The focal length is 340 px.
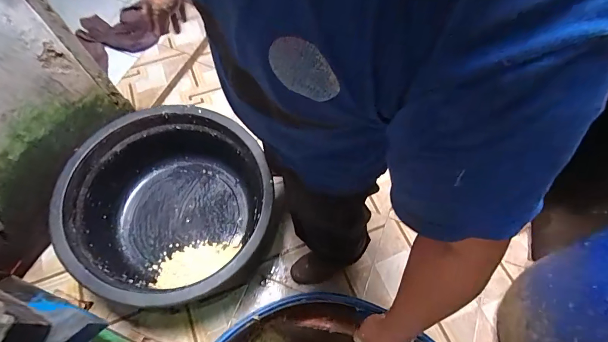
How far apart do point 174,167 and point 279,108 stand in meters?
1.202

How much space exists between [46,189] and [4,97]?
35.2cm

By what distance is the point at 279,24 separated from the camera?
220mm

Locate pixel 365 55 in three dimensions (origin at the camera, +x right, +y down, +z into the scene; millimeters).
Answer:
(37, -69, 200)

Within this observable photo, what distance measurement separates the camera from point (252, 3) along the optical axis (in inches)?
8.77

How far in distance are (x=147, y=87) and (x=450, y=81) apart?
1629 millimetres

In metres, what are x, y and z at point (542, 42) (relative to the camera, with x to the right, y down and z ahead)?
(0.108, -0.059, 0.153)

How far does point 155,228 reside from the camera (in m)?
1.297

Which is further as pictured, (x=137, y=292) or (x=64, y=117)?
(x=64, y=117)

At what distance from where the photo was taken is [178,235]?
1.297 metres

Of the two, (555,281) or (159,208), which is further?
(159,208)

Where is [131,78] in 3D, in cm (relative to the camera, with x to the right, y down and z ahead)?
(-80.3, -43.3, 156.4)

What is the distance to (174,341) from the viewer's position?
111.6 centimetres

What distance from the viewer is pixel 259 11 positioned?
0.224 metres

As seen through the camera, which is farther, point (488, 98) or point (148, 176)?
point (148, 176)

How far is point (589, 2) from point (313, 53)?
139 mm

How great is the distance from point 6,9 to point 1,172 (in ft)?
1.525

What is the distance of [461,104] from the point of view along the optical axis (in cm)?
18.2

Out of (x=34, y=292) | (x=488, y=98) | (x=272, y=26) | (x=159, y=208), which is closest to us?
(x=488, y=98)

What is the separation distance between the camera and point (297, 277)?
4.005 feet

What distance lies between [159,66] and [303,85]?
1.569 metres

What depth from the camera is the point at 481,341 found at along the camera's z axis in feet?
3.858

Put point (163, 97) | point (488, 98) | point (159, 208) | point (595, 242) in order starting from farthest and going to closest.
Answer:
1. point (163, 97)
2. point (159, 208)
3. point (595, 242)
4. point (488, 98)
